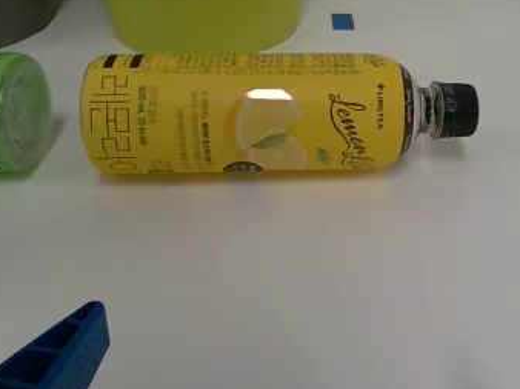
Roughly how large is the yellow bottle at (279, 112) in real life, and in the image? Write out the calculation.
Actual span ≈ 20.4 cm
Edge pixels: (82, 115), (477, 110)
Span in pixels = √((477 − 82)² + (115 − 110)²) = 395 px
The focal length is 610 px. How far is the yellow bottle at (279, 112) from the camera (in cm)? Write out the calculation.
Distance = focal length × actual span ÷ span in pixels = 610 × 20.4 ÷ 395 = 31.5 cm
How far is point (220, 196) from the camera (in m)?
0.321
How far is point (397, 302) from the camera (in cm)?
26.3
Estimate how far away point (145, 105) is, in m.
0.295
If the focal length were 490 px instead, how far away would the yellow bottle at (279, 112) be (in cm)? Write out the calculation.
Distance = focal length × actual span ÷ span in pixels = 490 × 20.4 ÷ 395 = 25.3 cm
